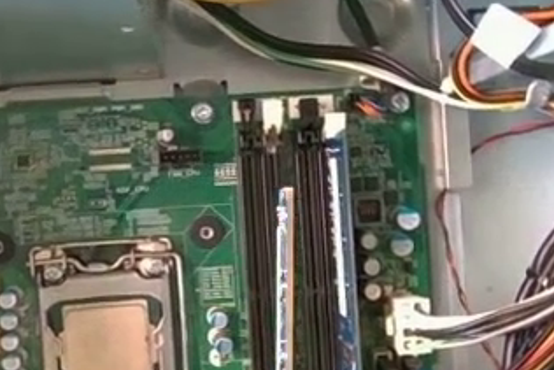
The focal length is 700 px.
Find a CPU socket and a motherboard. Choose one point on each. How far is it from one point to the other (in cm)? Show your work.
CPU socket: at (111, 295), depth: about 24.8 cm
Motherboard: at (9, 295), depth: about 24.3 cm
Difference in the image plane: about 3.5 cm
Depth difference = 24.8 - 24.3 = 0.5 cm
Distance = sqrt(difference in the image plane^2 + depth difference^2) = sqrt(3.5^2 + 0.5^2) = 3.5 cm
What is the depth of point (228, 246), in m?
0.255
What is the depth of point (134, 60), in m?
0.226
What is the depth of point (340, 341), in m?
0.241
